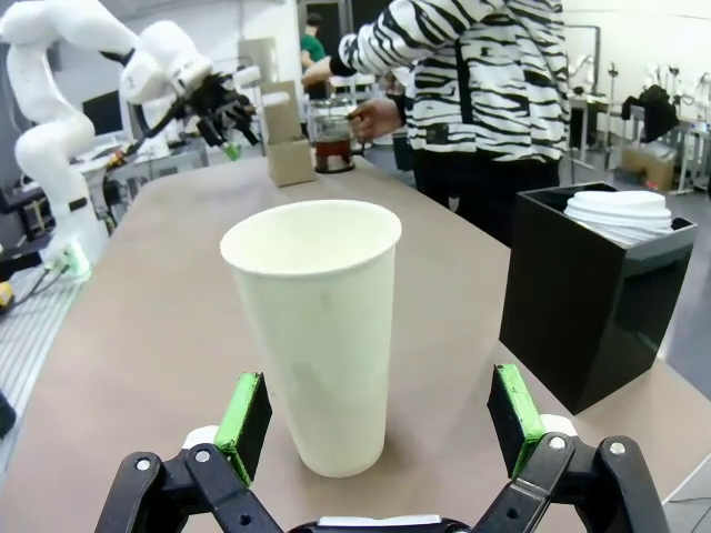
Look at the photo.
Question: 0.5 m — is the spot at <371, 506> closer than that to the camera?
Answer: yes

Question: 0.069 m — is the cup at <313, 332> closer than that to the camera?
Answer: no

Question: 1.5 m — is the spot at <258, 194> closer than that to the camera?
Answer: yes

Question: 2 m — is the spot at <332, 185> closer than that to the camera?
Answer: yes

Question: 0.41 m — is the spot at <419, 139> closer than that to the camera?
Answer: no

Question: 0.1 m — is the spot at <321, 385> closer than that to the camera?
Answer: no

